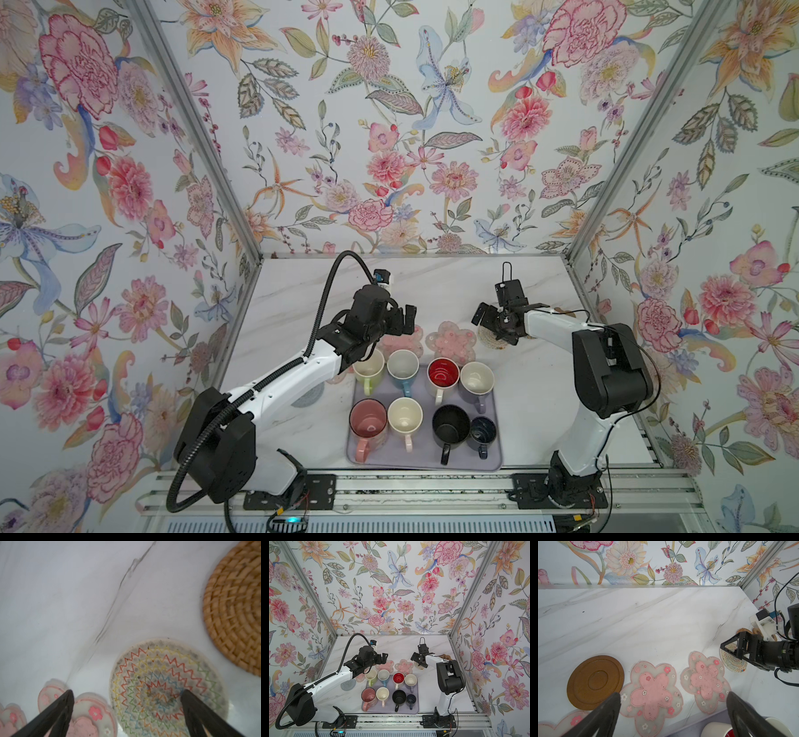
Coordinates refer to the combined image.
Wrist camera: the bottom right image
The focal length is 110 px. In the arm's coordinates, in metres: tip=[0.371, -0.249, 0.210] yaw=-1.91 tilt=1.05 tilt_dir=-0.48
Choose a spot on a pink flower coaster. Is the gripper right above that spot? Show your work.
Pink flower coaster: at (652, 693)
Spot straight below the gripper: (652, 707)
Gap right in the image ≈ -0.001 m
Gap up in the image ≈ 0.027 m
Image right, in the arm's axes = (cos(yaw), sin(yaw)) = (cos(-1.91), sin(-1.91)) = (-0.333, -0.943)
Image up, in the arm's axes = (-sin(yaw), cos(yaw)) = (0.943, -0.333)
Move = gap right × image right + gap up × image up = -0.001 × (-0.333, -0.943) + 0.027 × (0.943, -0.333) = (0.026, -0.008) m
New position = tip + move = (0.371, -0.249) + (0.026, -0.008) = (0.397, -0.257) m
Length of the move = √(0.026² + (-0.008)²) = 0.027 m
Lined up (within 0.02 m)? 0.027 ≥ 0.02, so no
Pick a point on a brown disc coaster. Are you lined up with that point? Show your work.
Brown disc coaster: at (595, 682)
Spot straight below the gripper: (652, 707)
Gap right in the image ≈ -0.130 m
Gap up in the image ≈ 0.044 m
Image right, in the arm's axes = (cos(yaw), sin(yaw)) = (cos(-1.91), sin(-1.91)) = (-0.333, -0.943)
Image up, in the arm's axes = (-sin(yaw), cos(yaw)) = (0.943, -0.333)
Move = gap right × image right + gap up × image up = -0.130 × (-0.333, -0.943) + 0.044 × (0.943, -0.333) = (0.085, 0.108) m
New position = tip + move = (0.371, -0.249) + (0.085, 0.108) = (0.456, -0.141) m
Length of the move = √(0.085² + 0.108²) = 0.137 m
Lined up (within 0.02 m)? 0.137 ≥ 0.02, so no
